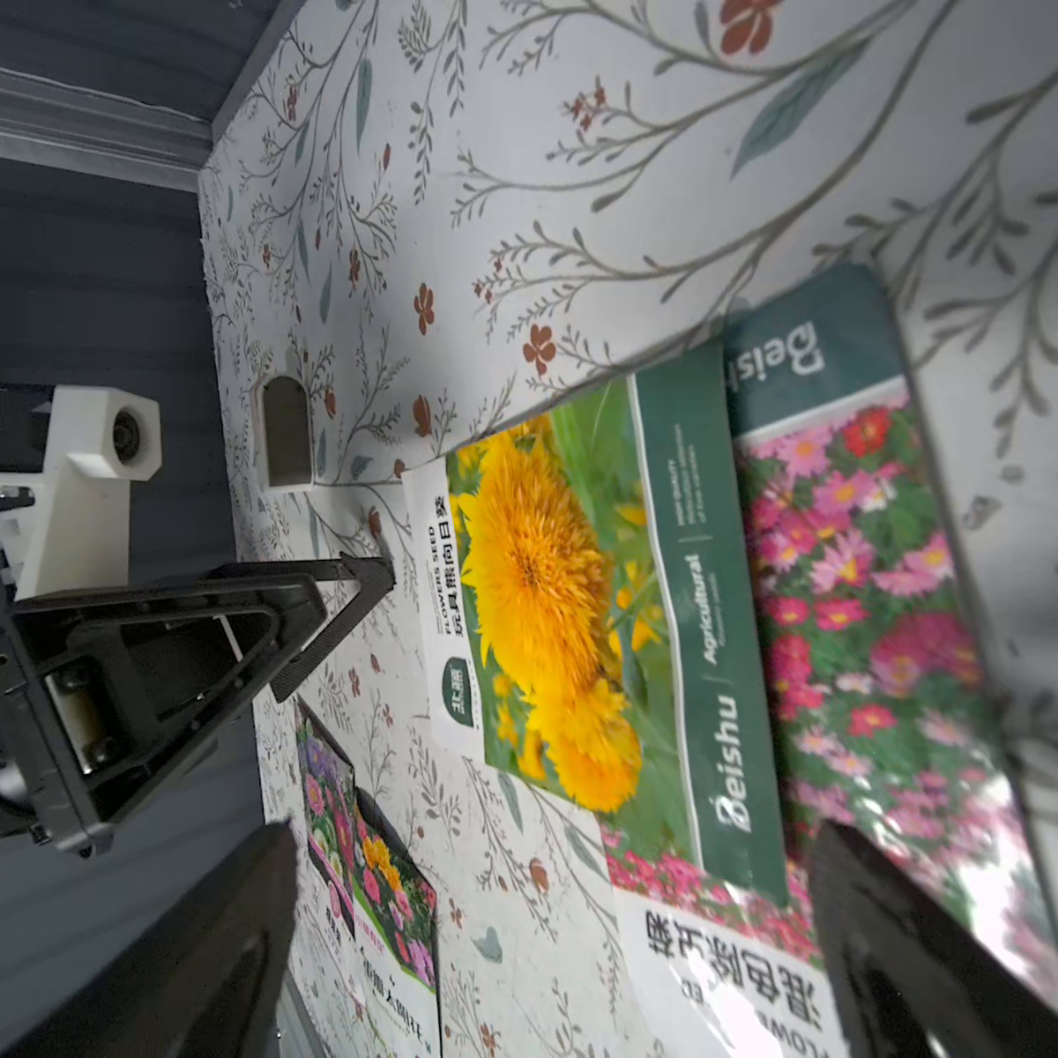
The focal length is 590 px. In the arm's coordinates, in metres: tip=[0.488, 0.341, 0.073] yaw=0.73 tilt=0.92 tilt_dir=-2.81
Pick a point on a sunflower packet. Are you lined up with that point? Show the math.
Sunflower packet: pixel (591, 633)
Where the gripper would land, going straight down: (763, 741)
Error right in the picture: about -0.057 m
Error up in the picture: about 0.008 m
Picture right, in the arm's axes = (cos(yaw), sin(yaw)) = (cos(0.73), sin(0.73)) = (0.745, 0.667)
Picture up, in the arm's axes = (-sin(yaw), cos(yaw)) = (-0.667, 0.745)
Move = error right * picture right + error up * picture up = -0.057 * (0.745, 0.667) + 0.008 * (-0.667, 0.745) = (-0.048, -0.032) m
New position = tip + move = (0.488, 0.341) + (-0.048, -0.032) = (0.440, 0.309) m
Length of the move = sqrt((-0.048)^2 + (-0.032)^2) = 0.058 m
Lined up (within 0.02 m)? 0.058 >= 0.02, so no
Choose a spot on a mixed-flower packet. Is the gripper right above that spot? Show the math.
Mixed-flower packet: pixel (890, 755)
Where the gripper would land, going straight down: (763, 741)
Error right in the picture: about 0.025 m
Error up in the picture: about 0.008 m, ignoring height (the point only appears below the landing spot because of the viewpoint)
Picture right, in the arm's axes = (cos(yaw), sin(yaw)) = (cos(0.73), sin(0.73)) = (0.745, 0.667)
Picture up, in the arm's axes = (-sin(yaw), cos(yaw)) = (-0.667, 0.745)
Move = error right * picture right + error up * picture up = 0.025 * (0.745, 0.667) + 0.008 * (-0.667, 0.745) = (0.013, 0.023) m
New position = tip + move = (0.488, 0.341) + (0.013, 0.023) = (0.501, 0.364) m
Length of the move = sqrt(0.013^2 + 0.023^2) = 0.026 m
Lined up (within 0.02 m)? 0.026 >= 0.02, so no
